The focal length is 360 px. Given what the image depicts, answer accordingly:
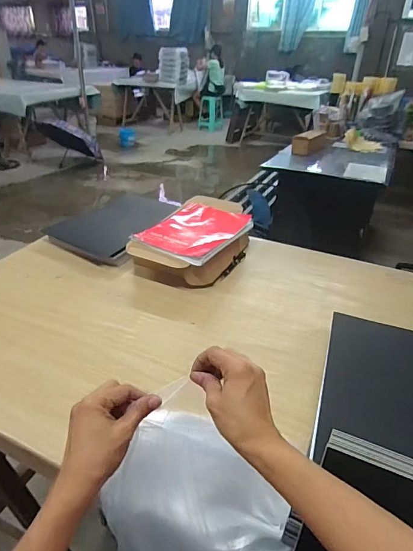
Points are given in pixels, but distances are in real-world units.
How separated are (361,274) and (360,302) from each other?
0.12 m

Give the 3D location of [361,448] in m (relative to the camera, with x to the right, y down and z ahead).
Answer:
(0.144, 0.161, 0.338)

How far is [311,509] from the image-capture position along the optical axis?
0.953 feet

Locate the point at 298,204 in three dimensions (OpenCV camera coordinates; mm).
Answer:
(664, -516, 2653)

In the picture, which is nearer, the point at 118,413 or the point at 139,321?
the point at 118,413

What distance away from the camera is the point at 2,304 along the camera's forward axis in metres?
0.85

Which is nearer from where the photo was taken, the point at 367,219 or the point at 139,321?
the point at 139,321

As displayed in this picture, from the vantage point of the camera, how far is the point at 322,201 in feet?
8.44

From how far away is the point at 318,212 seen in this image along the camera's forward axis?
102.08 inches

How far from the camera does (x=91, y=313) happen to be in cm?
80.9

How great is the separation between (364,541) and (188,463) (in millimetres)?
201

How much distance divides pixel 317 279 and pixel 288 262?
106 mm

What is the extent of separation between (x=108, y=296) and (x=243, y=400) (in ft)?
1.91

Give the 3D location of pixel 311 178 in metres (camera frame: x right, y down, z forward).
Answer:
(0.739, -0.676, 2.572)

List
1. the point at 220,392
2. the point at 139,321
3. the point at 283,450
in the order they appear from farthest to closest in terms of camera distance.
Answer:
the point at 139,321 → the point at 220,392 → the point at 283,450

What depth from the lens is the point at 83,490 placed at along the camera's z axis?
1.079 feet

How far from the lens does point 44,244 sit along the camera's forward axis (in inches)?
43.90

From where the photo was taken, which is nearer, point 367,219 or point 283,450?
point 283,450

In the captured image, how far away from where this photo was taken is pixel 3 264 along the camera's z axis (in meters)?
1.04

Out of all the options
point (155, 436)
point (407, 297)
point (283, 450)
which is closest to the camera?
point (283, 450)

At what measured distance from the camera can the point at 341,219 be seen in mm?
2548

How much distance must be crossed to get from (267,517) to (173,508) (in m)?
0.13

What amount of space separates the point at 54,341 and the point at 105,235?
0.64 meters
